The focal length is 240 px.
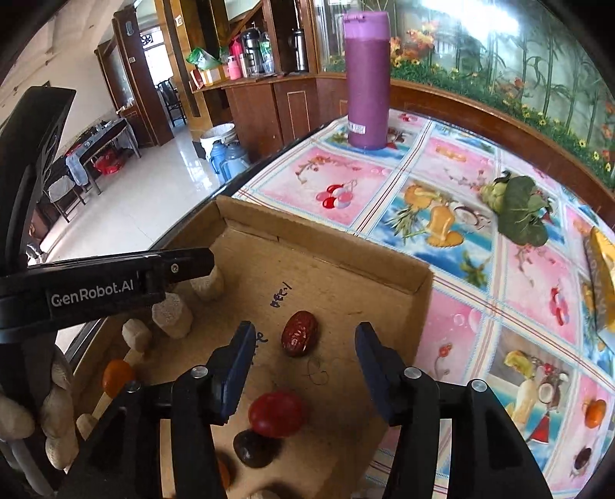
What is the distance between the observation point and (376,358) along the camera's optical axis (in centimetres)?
8.4

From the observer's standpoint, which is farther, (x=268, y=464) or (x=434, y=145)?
(x=434, y=145)

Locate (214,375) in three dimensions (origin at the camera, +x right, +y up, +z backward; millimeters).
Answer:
(-32, -39, -73)

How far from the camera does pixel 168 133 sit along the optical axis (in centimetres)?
271.0

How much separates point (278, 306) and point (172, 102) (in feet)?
14.695

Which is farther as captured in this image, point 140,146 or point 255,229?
point 140,146

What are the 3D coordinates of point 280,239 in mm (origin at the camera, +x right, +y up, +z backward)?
(-21, 23, -209)

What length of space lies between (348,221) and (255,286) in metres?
0.110

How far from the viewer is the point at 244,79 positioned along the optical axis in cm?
109.8

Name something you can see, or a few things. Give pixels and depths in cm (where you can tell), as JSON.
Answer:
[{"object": "green leafy vegetable", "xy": [519, 207]}, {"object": "red cherry tomato", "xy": [276, 414], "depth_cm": 10.8}, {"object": "dark fruit", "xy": [582, 457]}, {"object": "shallow cardboard box", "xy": [319, 242], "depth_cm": 18.4}, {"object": "tall purple bottle", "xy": [367, 80], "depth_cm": 23.4}, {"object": "small orange", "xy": [117, 377], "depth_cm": 12.1}]

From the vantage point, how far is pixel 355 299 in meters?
0.174

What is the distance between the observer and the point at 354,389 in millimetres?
135

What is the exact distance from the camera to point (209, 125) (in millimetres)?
1621

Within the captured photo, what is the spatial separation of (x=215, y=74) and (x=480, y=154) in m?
1.755

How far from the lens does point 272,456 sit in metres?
0.109

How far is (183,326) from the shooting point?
0.529ft

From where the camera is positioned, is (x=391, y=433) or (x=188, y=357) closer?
(x=391, y=433)

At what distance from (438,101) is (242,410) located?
3.971 ft
